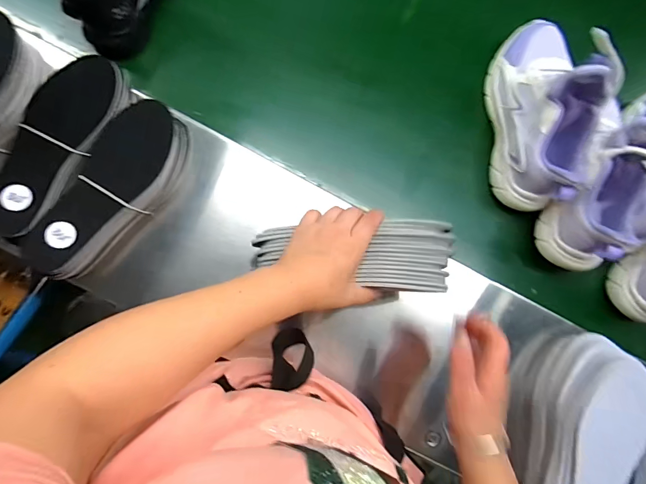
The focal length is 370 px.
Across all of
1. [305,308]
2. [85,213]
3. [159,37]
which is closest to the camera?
[305,308]

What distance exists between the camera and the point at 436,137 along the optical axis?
524mm

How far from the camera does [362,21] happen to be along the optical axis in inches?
20.88

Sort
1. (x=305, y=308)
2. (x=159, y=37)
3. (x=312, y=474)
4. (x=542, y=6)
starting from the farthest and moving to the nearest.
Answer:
(x=542, y=6)
(x=159, y=37)
(x=305, y=308)
(x=312, y=474)

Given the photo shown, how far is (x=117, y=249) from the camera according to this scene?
1.458ft

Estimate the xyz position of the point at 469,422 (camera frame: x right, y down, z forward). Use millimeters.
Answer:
(131, 162, 328)

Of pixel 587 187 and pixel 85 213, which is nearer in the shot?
pixel 85 213

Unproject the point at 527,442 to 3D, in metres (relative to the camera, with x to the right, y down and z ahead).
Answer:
(0.268, 0.264, 0.482)

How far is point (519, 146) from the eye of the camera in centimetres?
47.0

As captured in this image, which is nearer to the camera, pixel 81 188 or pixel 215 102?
pixel 81 188

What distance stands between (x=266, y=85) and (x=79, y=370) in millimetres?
447

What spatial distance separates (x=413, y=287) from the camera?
1.278 ft

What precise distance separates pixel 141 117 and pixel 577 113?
521mm

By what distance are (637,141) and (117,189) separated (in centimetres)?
58.4

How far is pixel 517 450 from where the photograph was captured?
1.637ft

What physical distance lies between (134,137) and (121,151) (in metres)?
0.020

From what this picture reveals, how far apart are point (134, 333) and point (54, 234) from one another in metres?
0.218

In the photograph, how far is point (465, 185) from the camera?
53.4cm

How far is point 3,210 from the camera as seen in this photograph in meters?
0.385

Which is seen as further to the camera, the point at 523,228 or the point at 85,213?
the point at 523,228

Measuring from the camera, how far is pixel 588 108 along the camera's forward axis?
0.443 meters

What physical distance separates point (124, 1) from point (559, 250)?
2.030 ft

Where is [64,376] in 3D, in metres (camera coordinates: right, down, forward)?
(-0.151, 0.079, 0.214)
